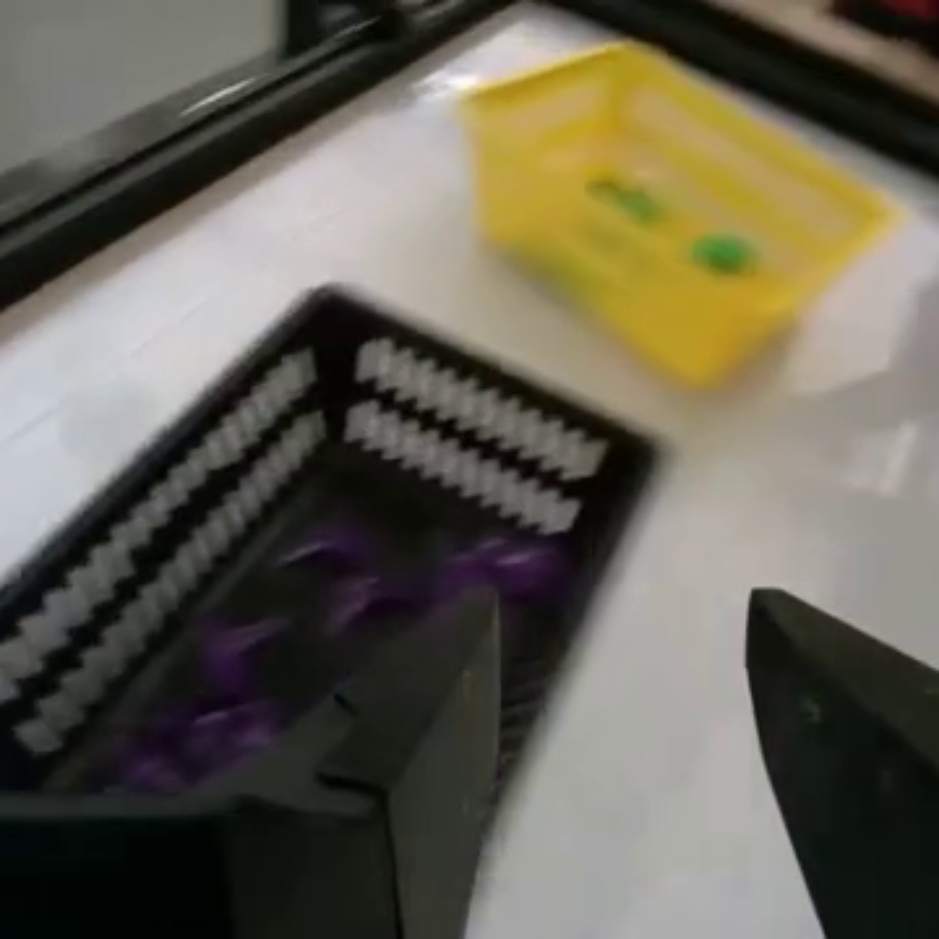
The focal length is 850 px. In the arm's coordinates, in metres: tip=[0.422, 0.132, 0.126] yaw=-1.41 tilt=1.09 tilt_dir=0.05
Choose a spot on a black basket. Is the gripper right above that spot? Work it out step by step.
Black basket: pixel (230, 614)
Going straight down, the gripper lands at: (480, 901)
Gap right in the picture: about -0.074 m
Gap up in the picture: about 0.065 m
Picture right, in the arm's axes = (cos(yaw), sin(yaw)) = (cos(-1.41), sin(-1.41)) = (0.160, -0.987)
Picture up, in the arm's axes = (-sin(yaw), cos(yaw)) = (0.987, 0.160)
Move = gap right * picture right + gap up * picture up = -0.074 * (0.160, -0.987) + 0.065 * (0.987, 0.160) = (0.052, 0.083) m
Goal = tip + move = (0.422, 0.132) + (0.052, 0.083) = (0.474, 0.215) m
Length of the move = sqrt(0.052^2 + 0.083^2) = 0.098 m
Lined up (within 0.02 m)? 0.098 >= 0.02, so no
